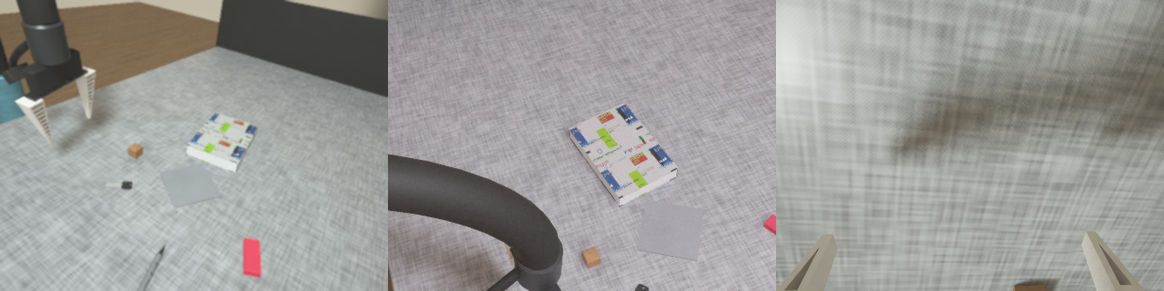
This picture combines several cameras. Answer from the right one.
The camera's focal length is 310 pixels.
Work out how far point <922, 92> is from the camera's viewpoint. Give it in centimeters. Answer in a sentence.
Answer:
That's 14.2 centimeters.
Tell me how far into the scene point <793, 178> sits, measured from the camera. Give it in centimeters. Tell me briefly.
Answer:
15.6 centimeters from the camera.
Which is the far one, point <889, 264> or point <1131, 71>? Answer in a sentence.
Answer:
That's point <889, 264>.
